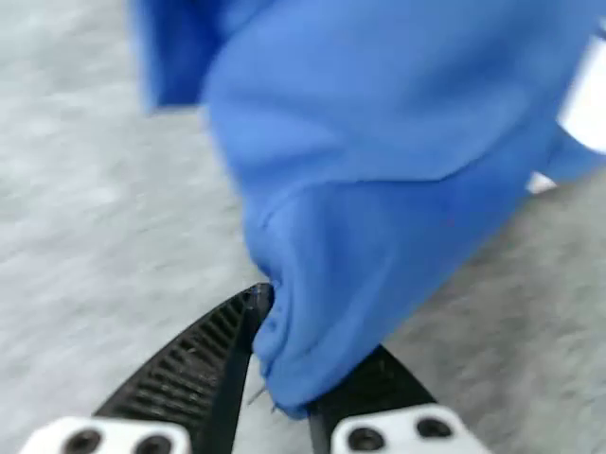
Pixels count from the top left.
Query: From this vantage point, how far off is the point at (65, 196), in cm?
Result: Approximately 12.5 centimeters
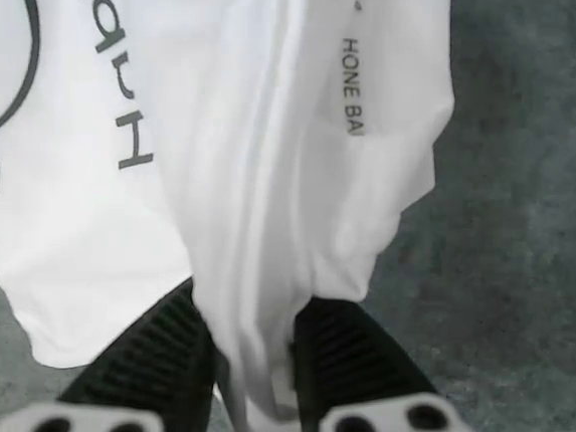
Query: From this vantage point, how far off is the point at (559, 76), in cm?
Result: Approximately 17.3 centimeters
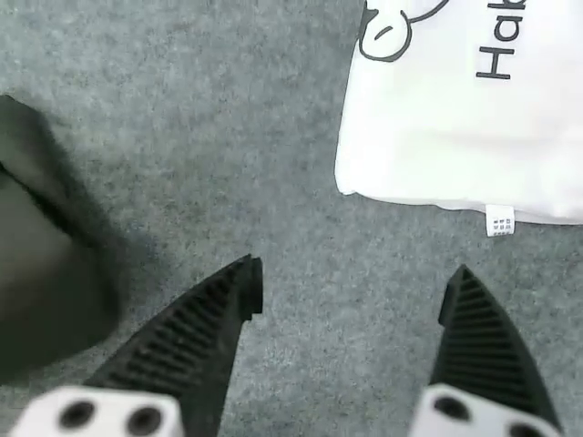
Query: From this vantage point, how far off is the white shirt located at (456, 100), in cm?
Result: Approximately 22.1 centimeters
